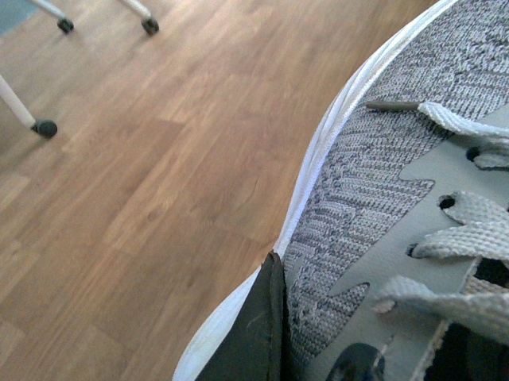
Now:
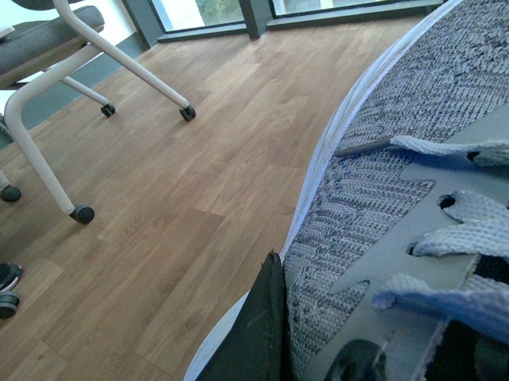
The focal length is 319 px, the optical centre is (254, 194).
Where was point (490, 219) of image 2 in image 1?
on the gripper
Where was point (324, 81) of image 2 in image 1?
out of view
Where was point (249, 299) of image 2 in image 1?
on the gripper
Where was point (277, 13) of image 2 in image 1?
out of view
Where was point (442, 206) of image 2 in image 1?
on the gripper
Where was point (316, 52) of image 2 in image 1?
out of view
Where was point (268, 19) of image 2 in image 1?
out of view
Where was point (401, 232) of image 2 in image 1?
on the gripper
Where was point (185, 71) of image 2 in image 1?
out of view
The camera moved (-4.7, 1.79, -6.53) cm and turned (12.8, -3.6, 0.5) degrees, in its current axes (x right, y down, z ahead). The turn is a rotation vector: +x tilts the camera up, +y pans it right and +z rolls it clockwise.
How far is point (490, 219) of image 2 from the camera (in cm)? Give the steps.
Match in image 1: it moves with the camera, so can't triangulate
Depth by eye: about 6.2 cm
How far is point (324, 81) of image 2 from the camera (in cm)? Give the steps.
Match in image 1: out of view, so can't triangulate
Depth by eye: about 110.0 cm
